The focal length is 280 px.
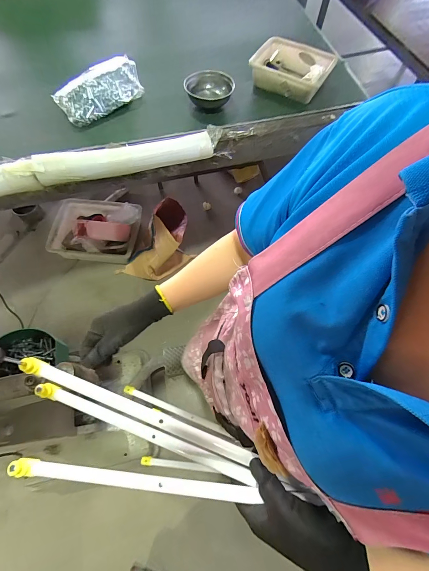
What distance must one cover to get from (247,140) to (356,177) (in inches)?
29.33

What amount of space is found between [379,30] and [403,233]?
262.4cm

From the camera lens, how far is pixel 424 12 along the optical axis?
1.667m

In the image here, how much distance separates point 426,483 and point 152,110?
110.9 cm

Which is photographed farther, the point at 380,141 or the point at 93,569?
the point at 93,569

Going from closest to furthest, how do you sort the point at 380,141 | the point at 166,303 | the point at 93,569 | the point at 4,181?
the point at 380,141, the point at 166,303, the point at 4,181, the point at 93,569

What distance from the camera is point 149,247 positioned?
171.2 centimetres

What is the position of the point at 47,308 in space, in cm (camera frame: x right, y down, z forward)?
(-85.5, 11.5, 144.6)

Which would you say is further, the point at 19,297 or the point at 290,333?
the point at 19,297

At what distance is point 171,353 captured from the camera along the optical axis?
132.6 centimetres

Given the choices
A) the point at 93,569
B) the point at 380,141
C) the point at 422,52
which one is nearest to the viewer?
the point at 380,141

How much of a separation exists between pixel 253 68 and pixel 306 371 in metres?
1.081

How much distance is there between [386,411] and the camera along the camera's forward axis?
184 mm

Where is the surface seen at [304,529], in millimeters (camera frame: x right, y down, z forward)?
(89, 240, 278)

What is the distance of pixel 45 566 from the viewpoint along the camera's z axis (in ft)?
4.063

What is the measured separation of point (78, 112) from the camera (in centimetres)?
85.2

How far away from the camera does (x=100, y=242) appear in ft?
5.306

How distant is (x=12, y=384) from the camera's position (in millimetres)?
481

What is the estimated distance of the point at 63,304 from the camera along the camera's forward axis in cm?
152.1

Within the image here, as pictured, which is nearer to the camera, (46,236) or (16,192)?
(16,192)

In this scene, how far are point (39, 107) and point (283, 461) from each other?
117.0 centimetres

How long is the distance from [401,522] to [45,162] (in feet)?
3.084

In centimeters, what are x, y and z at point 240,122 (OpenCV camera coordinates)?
(8.2, -52.2, 90.3)
